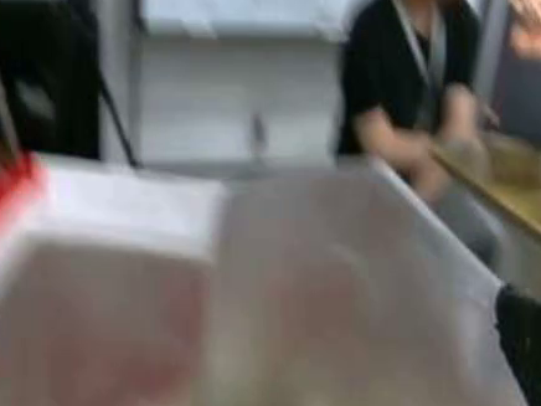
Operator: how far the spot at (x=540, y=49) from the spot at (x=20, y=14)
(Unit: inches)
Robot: 76.3 inches
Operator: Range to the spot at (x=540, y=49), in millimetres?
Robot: 1140 millimetres
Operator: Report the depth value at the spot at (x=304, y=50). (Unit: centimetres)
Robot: 284.5 centimetres
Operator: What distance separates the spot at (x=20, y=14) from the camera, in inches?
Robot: 92.5 inches
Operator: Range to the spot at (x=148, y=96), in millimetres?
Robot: 2697 millimetres
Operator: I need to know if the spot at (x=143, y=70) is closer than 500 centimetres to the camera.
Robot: yep
